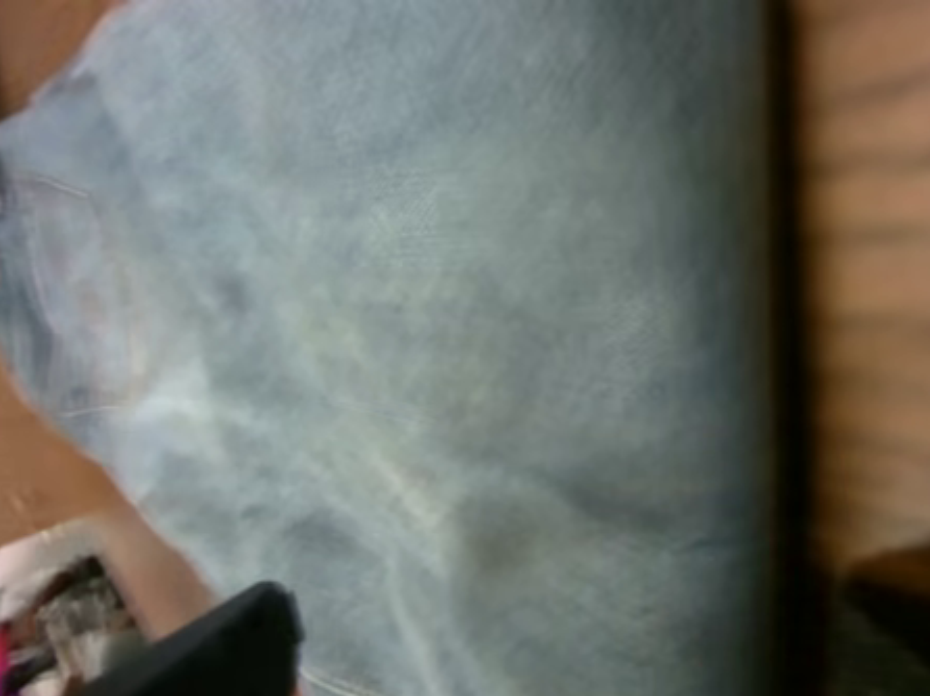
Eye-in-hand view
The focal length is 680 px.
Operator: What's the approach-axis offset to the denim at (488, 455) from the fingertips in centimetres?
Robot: 2.8 centimeters
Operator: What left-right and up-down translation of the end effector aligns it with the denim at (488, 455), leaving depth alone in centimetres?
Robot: Left 1.3 centimeters, up 1.0 centimeters
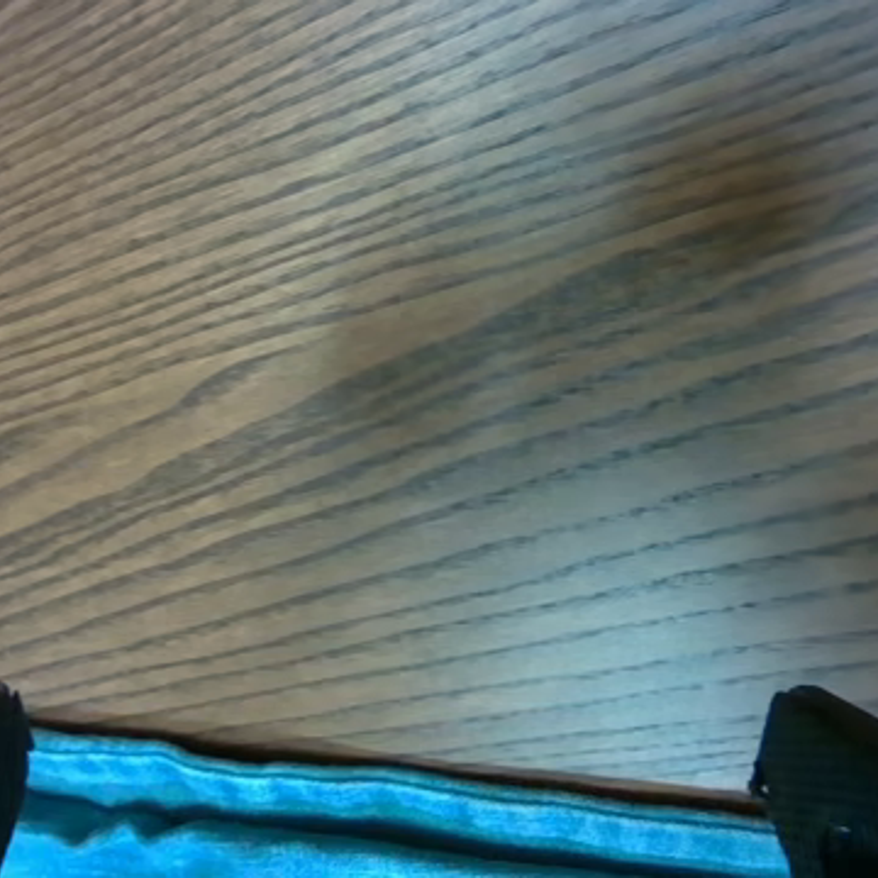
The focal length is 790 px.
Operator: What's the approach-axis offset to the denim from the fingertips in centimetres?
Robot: 9.2 centimeters
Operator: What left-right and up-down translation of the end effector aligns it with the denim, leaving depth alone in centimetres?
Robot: Left 7.4 centimeters, down 12.4 centimeters
